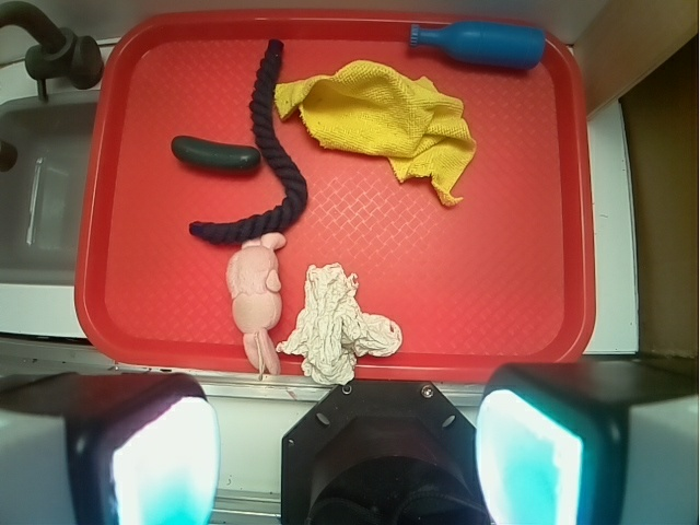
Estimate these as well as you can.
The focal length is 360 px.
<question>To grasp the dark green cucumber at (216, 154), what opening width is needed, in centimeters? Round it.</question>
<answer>2</answer>
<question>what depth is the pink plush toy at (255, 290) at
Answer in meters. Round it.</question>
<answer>0.26</answer>
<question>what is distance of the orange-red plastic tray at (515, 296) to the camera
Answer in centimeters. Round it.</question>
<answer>28</answer>
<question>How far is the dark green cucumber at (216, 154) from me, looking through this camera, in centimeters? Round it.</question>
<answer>28</answer>
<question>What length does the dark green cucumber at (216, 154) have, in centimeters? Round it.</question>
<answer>7</answer>
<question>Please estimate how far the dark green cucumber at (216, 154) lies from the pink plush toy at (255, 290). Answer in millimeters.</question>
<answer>114</answer>
